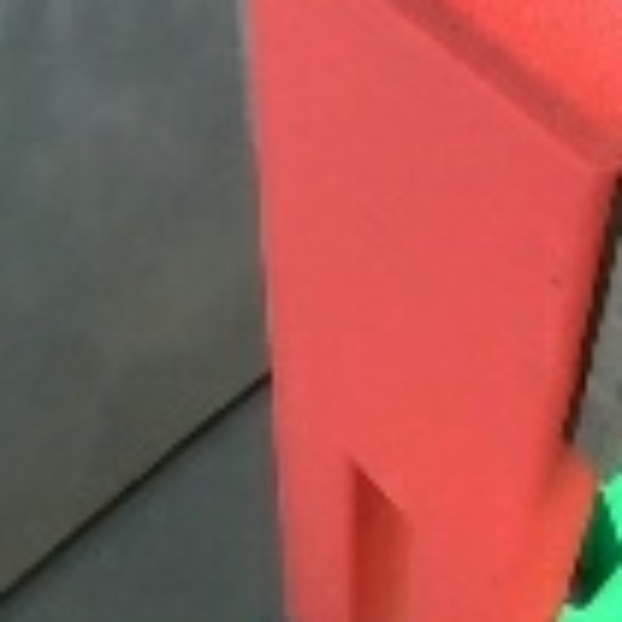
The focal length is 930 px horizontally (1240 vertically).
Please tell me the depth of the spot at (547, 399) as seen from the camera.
12.4 centimeters

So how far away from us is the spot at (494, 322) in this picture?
12.6 centimeters

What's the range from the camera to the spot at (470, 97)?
11.3 centimeters

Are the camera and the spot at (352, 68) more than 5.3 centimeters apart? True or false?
true

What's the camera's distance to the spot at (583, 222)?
10.7 centimeters

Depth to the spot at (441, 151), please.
12.1 centimeters

